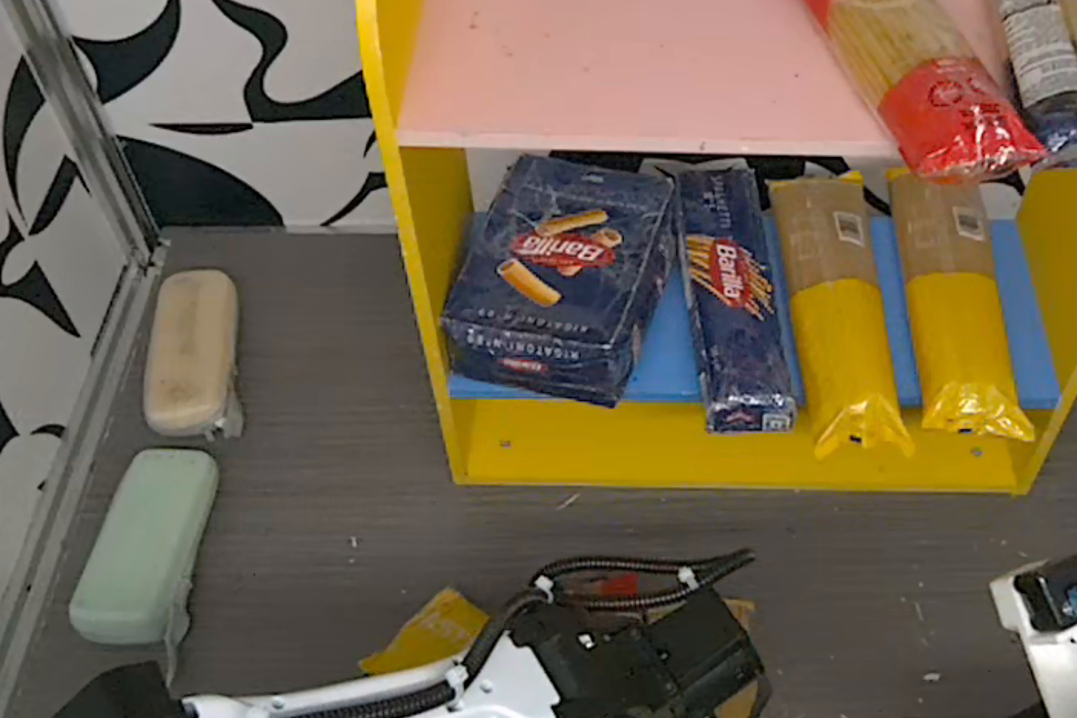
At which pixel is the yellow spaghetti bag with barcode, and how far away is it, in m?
(962, 312), 0.949 m
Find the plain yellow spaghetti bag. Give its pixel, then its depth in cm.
(819, 220), 100.7 cm
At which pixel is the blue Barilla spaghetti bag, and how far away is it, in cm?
(742, 328), 91.6 cm
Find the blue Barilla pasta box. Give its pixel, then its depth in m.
(552, 257), 0.926 m
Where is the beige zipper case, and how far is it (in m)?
(191, 360), 1.078 m
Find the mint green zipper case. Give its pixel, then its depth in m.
(134, 588), 0.930 m
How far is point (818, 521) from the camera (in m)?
1.010
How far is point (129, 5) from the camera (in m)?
1.063
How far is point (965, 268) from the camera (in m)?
0.973
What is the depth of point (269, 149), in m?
1.179
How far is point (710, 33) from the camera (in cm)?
78.8
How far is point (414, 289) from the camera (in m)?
0.833
